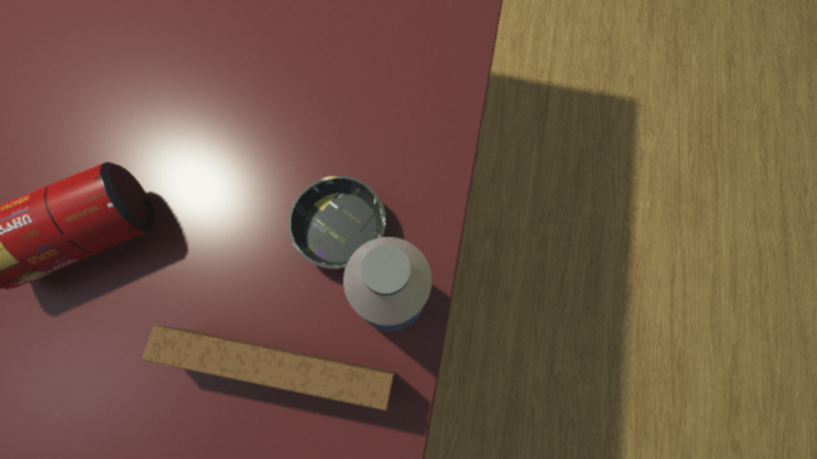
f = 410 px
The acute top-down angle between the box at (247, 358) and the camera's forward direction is 83 degrees.
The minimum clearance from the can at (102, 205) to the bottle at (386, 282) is 189 millimeters.
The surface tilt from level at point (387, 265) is 0 degrees.
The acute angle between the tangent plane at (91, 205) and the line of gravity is 65 degrees.
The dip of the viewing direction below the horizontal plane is 73 degrees.
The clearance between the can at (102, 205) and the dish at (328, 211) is 121 millimeters.
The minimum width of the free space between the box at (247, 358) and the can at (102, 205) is 87 millimeters.
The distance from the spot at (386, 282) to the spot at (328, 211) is 161 millimeters.
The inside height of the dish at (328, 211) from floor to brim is 19 millimeters.
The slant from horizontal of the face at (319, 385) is 0 degrees.
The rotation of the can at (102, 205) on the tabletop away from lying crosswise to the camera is 27 degrees.
